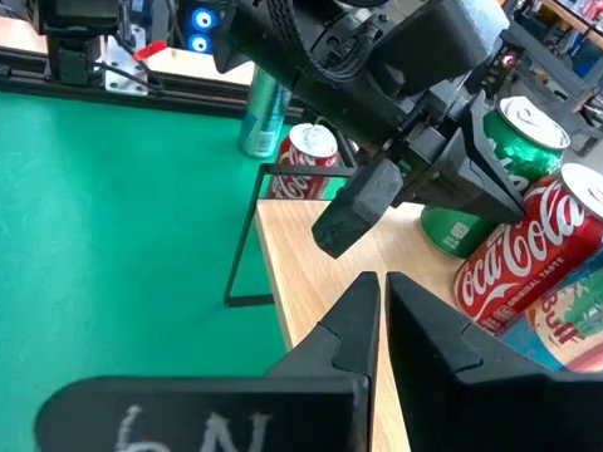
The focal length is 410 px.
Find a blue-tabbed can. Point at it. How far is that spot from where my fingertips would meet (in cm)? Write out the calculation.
Where the fingertips would meet: at (390, 292), depth: about 10.9 cm
Blue-tabbed can: at (268, 99), depth: about 51.3 cm
Forward = object depth - fingertip depth = 51.3 - 10.9 = 40.4 cm
Right of the fingertips: about -11.4 cm
Down from the fingertips: about -17.3 cm
Total distance = sqrt(forward^2 + right^2 + down^2) = sqrt(40.4^2 + (-11.4)^2 + (-17.3)^2) = 45.4 cm
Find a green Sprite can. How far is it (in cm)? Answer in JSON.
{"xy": [530, 137], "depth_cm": 26.6}
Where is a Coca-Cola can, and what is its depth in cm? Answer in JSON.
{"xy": [581, 209], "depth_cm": 22.8}
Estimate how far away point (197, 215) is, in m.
0.467
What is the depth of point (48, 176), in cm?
43.2
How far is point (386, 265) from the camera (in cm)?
31.2
